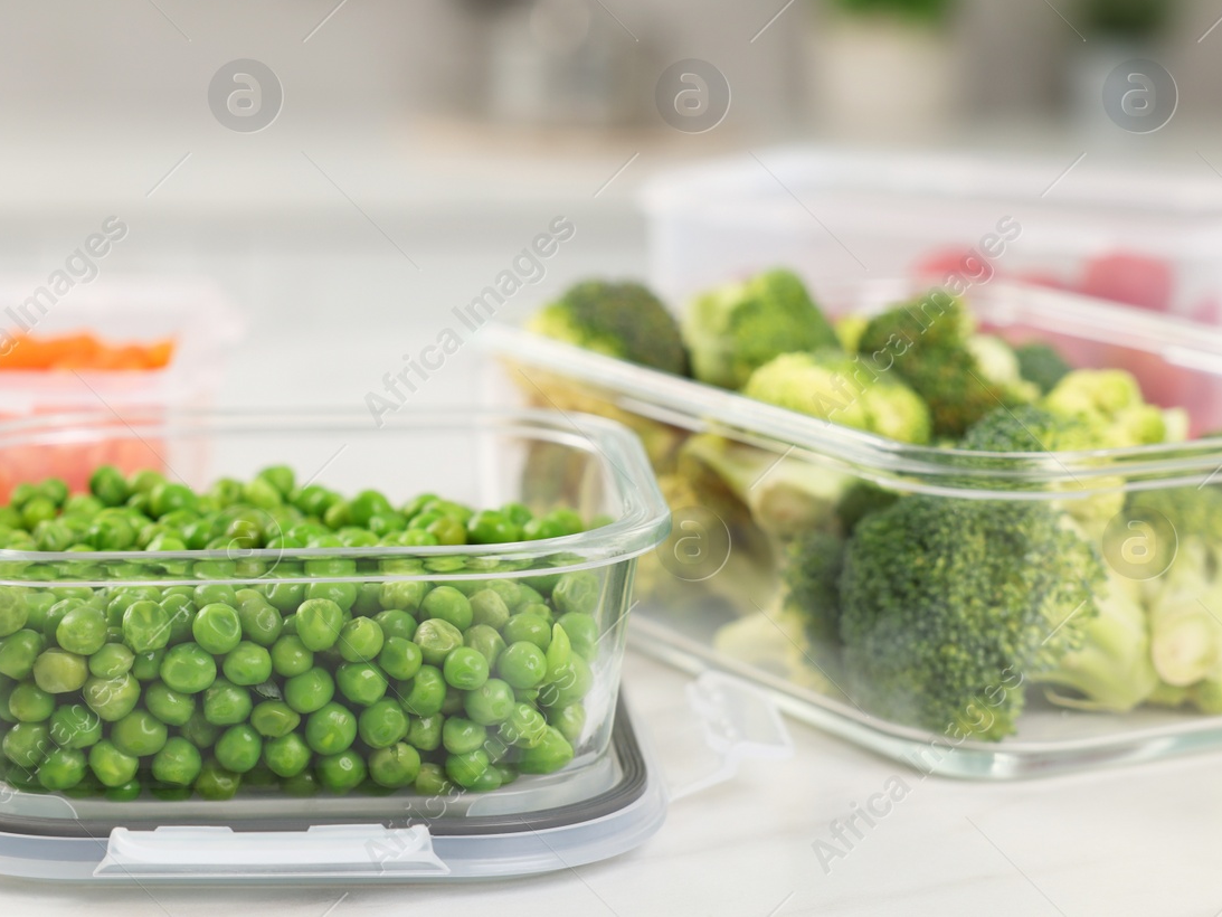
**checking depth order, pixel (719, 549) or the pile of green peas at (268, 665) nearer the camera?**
the pile of green peas at (268, 665)

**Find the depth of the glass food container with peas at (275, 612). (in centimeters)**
47.1 cm

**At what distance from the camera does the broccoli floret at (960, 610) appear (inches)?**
20.2 in

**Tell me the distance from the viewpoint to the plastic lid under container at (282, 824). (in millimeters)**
479 mm

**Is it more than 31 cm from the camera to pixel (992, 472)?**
yes

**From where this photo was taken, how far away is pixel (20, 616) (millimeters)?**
473 mm

